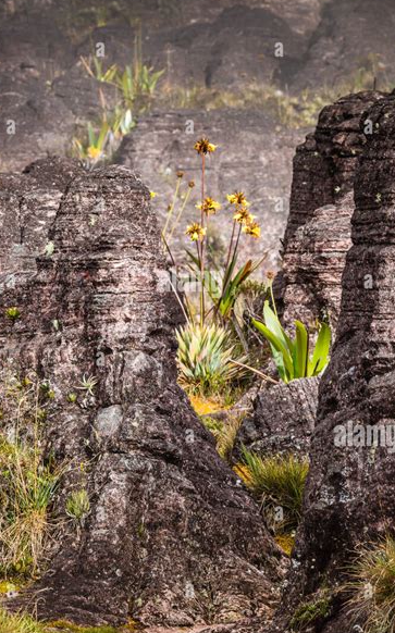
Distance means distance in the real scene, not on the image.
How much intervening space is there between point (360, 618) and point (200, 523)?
1.90m

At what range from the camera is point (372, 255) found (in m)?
8.50

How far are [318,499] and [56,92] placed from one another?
67.4ft

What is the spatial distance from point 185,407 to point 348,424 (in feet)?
5.92

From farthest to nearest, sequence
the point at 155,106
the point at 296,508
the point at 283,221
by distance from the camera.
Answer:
the point at 155,106 → the point at 283,221 → the point at 296,508

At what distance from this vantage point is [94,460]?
31.2ft

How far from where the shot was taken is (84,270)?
10.0 m

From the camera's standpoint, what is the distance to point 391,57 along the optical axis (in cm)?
3003

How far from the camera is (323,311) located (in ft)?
48.0

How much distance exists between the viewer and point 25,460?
31.6ft

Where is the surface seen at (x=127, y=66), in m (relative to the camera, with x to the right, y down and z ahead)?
(-1.32, -4.74, 27.82)

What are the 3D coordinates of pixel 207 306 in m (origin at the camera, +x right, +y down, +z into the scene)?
(0.11, -0.12, 16.91)

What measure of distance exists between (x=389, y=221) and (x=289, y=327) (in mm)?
6530

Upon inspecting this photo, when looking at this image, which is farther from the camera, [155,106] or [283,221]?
[155,106]

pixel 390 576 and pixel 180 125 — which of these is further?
pixel 180 125

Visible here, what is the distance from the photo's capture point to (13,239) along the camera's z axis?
12513 mm

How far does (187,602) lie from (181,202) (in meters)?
15.6

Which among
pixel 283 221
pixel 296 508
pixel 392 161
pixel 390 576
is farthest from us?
pixel 283 221

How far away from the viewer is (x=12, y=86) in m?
27.9

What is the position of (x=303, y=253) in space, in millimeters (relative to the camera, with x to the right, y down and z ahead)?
(1059, -628, 14714)

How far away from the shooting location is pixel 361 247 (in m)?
8.71

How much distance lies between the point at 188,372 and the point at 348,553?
7.19m
